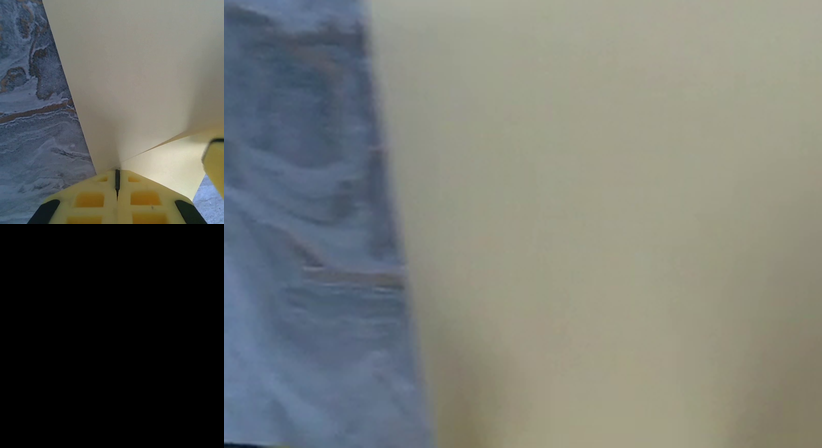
(1) Could you check which is nearer to the camera, the surface at (457, 295) or the paper at pixel (717, 237)?
Solution: paper at pixel (717, 237)
(2) Could you check which is nearer to the camera, the surface at (262, 305) or the surface at (498, 17)?
Solution: surface at (498, 17)
(3) Could you check which is nearer to the camera, the surface at (251, 309) or the surface at (700, 335)?
Solution: surface at (700, 335)
(4) Is distance camera to the surface at (581, 364) smaller than 59 millimeters? Write 1 for yes and 0 for no.
Solution: 0
(5) What's the z-distance of the surface at (628, 346) from the camera, in mm? Number only.
Solution: 106
